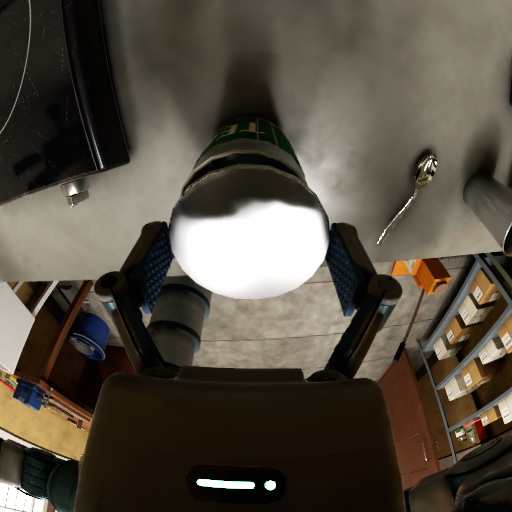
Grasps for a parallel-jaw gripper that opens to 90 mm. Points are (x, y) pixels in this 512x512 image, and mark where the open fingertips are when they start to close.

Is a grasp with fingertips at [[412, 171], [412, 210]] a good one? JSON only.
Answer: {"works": false, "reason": "slips"}

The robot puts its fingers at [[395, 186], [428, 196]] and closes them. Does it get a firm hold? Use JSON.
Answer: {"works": true}

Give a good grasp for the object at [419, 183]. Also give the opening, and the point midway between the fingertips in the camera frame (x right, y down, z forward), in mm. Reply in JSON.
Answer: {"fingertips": [[399, 191], [417, 197]], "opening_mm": 29, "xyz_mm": [183, -74, 266]}

